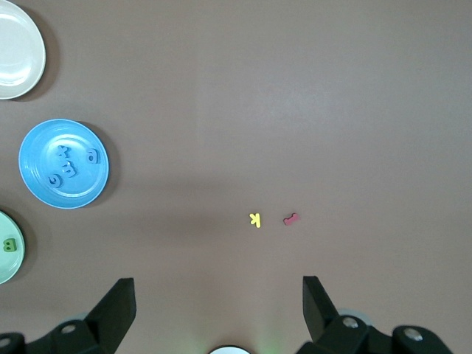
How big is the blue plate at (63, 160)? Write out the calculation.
Actual span ≈ 19.9 cm
Opposite edges: (30, 130), (96, 197)
Apparent span = sqrt((96 - 30)^2 + (197 - 130)^2) = 94 px
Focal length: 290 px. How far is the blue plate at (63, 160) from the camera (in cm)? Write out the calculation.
Depth = focal length * actual span / apparent span = 290 * 19.9 / 94 = 61.4 cm
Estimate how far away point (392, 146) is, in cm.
62.7
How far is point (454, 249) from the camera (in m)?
0.660
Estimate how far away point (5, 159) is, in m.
0.647
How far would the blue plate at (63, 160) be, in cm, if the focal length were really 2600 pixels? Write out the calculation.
Depth = focal length * actual span / apparent span = 2600 * 19.9 / 94 = 550.4 cm
